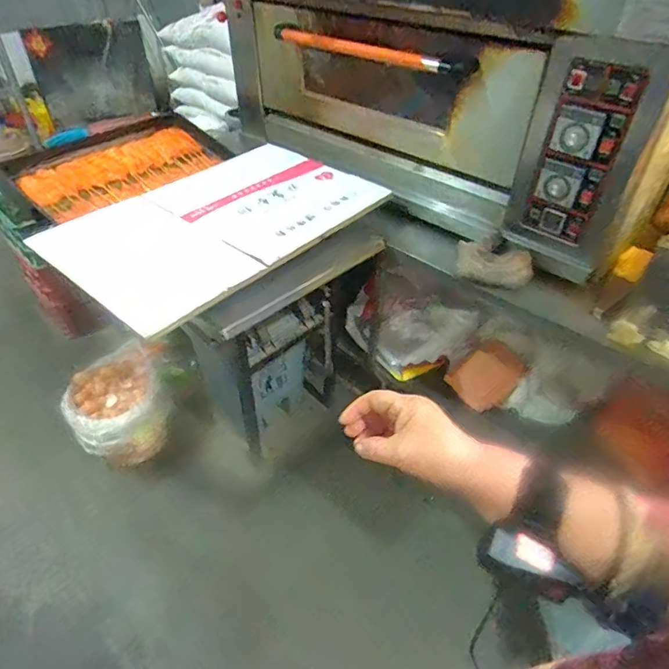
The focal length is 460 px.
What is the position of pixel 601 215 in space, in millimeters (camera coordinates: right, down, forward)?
(634, -283, 1094)

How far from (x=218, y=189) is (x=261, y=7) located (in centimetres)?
59.5

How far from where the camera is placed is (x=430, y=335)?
1.72 metres

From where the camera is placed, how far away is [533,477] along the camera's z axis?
0.38 m

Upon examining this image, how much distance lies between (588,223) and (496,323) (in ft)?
1.75

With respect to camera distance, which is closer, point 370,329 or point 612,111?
point 612,111

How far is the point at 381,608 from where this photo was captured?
3.980ft

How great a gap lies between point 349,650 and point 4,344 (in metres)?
2.00

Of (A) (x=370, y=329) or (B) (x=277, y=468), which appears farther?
(A) (x=370, y=329)

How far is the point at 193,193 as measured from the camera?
1.31 meters

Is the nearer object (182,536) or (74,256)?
(74,256)

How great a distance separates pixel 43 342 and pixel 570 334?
226.7 cm

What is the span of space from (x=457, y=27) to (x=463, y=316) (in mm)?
945

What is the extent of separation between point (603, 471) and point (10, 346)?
2496 millimetres

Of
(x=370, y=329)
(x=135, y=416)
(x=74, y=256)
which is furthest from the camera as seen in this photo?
(x=370, y=329)

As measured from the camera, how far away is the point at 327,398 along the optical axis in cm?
173.6

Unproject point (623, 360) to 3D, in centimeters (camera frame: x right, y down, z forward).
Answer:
(68.7, 6.3, 109.5)

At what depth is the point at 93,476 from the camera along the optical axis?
1.54m

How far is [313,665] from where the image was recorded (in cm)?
116.7

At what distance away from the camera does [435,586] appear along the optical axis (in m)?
1.24

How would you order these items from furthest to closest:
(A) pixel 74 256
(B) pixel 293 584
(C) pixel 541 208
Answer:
(B) pixel 293 584, (C) pixel 541 208, (A) pixel 74 256

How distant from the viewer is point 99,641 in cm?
115.5

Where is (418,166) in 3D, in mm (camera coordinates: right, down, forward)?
(242, -481, 1319)
